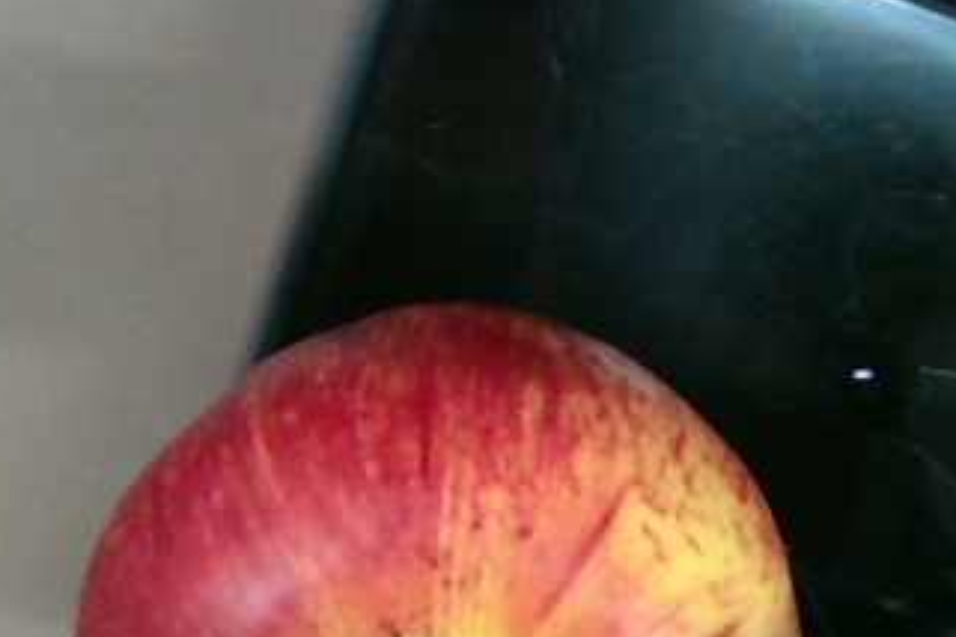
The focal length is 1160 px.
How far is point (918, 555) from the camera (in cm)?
34.3
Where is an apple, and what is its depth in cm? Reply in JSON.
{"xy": [436, 620], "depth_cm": 9.6}
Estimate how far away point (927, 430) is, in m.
0.333
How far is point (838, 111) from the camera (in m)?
0.309
